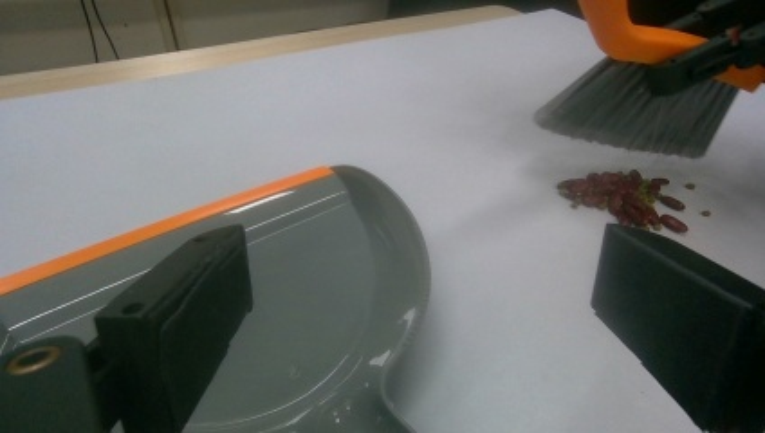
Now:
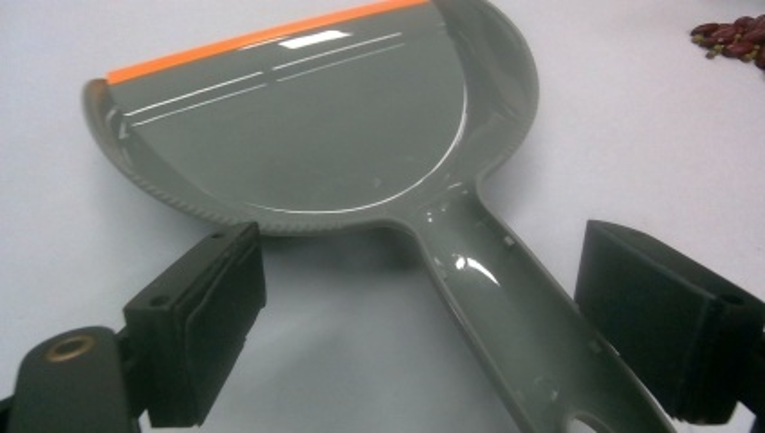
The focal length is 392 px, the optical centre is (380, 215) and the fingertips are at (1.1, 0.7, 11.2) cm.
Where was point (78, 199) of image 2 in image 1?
out of view
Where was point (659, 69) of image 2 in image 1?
[537, 221]
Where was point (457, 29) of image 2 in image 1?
[359, 201]
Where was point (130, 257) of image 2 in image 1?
out of view
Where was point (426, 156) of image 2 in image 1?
[339, 344]
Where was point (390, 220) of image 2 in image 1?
[302, 424]
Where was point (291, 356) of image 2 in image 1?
out of view
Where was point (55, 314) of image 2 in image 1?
out of view
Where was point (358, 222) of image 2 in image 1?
[276, 429]
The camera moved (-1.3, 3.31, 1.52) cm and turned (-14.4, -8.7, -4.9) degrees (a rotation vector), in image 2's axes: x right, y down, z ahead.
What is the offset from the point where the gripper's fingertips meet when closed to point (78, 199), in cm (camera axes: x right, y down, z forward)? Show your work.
Match in image 1: out of view, so can't triangulate
Depth by eye ≈ 15.1 cm
Right of the camera ≈ -11.8 cm
Down from the camera ≈ -0.6 cm
Offset = (right, down, depth) − fingertips = (-11.8, -0.6, 15.1) − (1.1, 0.7, 11.2) = (-12.9, -1.3, 3.9) cm
Would the fingertips close on that exact spot? no
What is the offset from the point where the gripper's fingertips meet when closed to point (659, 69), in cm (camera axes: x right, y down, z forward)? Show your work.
Match in image 1: (537, 221)
Lens distortion: small
Without the rotation = (537, 221) rotated by (14.4, 8.7, 4.9) degrees = (620, 135)
Disparity in y = 135 − 69 = 66 px
Pixels from centre = 135 − 215 = -80 px
Depth = (focal length × move down − pixels from centre × move ahead) / disparity = (392 × 3.31 − (-80) × 1.52) / 66 = (1297.52 − (-121.6)) / 66 = 1419.12 / 66 = 21.5 cm
Right of the camera ≈ 15.5 cm
Down from the camera ≈ -8.1 cm
Offset = (right, down, depth) − fingertips = (15.5, -8.1, 21.5) − (1.1, 0.7, 11.2) = (14.4, -8.8, 10.3) cm
Would the fingertips close on that exact spot? no
